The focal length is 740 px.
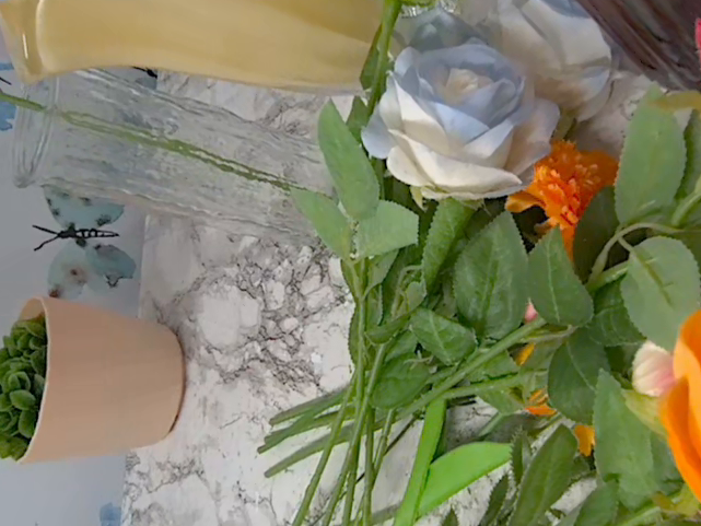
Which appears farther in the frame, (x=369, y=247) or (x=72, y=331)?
(x=72, y=331)

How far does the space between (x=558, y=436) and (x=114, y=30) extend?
251mm

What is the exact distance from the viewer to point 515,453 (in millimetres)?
330

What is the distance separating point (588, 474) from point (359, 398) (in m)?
0.144

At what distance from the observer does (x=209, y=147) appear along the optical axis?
1.652ft

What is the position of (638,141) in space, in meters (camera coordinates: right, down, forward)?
(0.116, -0.045, 0.282)

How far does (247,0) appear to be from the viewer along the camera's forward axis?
0.368 metres

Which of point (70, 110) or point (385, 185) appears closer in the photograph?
point (385, 185)

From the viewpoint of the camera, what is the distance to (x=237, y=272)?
656 mm

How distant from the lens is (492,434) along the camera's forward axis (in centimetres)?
38.5

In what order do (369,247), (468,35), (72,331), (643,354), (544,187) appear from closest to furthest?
1. (643,354)
2. (544,187)
3. (468,35)
4. (369,247)
5. (72,331)

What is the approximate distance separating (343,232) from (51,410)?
1.140 feet

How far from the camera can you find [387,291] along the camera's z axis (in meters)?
0.392

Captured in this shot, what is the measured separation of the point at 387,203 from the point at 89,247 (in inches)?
24.23

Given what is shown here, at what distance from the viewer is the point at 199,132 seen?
1.647 ft

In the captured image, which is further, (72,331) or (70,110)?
(72,331)

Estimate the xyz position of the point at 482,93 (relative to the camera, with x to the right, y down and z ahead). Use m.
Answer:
(0.056, -0.064, 0.298)

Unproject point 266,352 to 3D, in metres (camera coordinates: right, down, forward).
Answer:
(-0.062, 0.068, 0.598)

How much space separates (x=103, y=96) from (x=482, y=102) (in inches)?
10.16

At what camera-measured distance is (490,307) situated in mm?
345

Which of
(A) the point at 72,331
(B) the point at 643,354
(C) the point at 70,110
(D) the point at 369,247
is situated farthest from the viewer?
(A) the point at 72,331

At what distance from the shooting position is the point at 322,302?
0.543m

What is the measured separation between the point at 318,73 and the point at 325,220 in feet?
0.257
